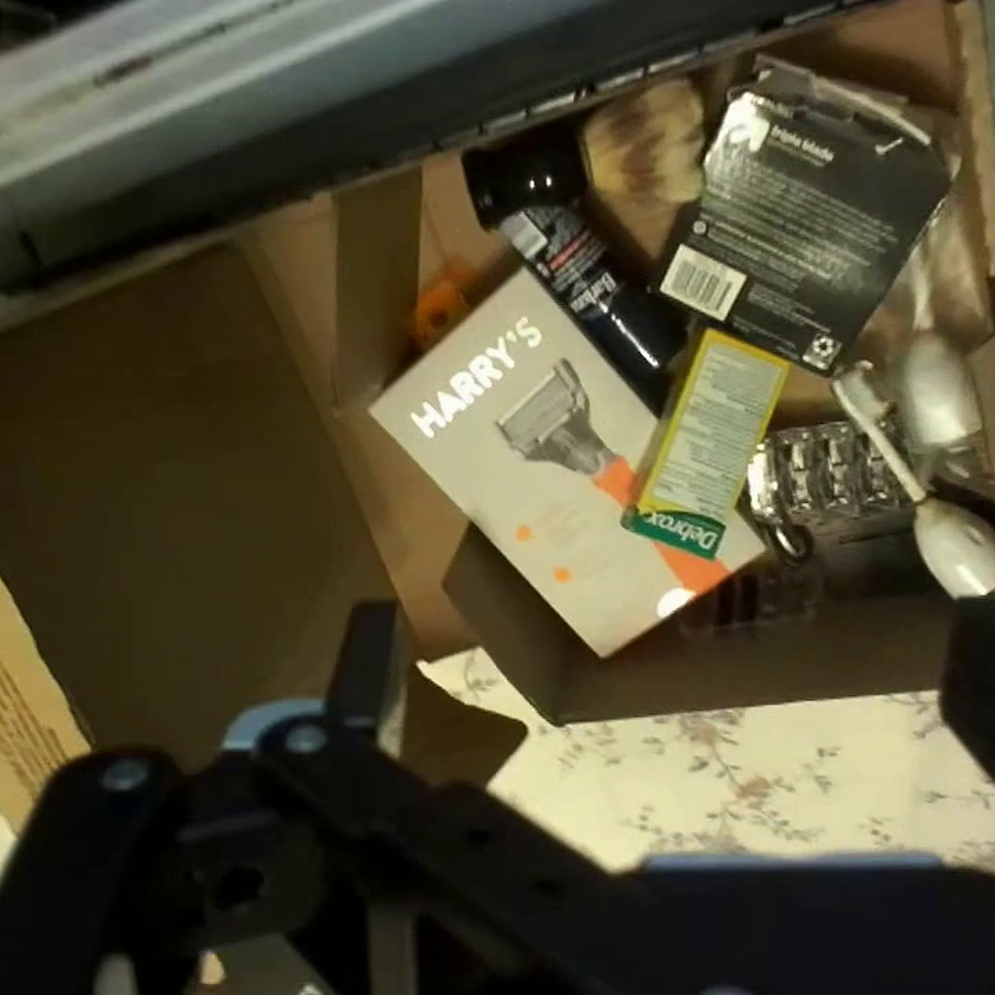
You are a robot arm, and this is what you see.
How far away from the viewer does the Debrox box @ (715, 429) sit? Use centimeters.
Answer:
The camera is 47.6 cm from the Debrox box @ (715, 429).
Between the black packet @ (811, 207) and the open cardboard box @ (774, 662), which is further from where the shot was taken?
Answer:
I'd go with the open cardboard box.
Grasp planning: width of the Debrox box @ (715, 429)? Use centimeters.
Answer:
About 4.7 cm, judging by the image.
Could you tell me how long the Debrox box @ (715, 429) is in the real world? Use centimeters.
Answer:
Roughly 10.1 cm at its longest.
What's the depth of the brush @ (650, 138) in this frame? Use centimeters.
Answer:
About 42.7 cm.
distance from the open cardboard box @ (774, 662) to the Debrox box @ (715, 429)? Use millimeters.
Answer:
The distance is about 121 mm.
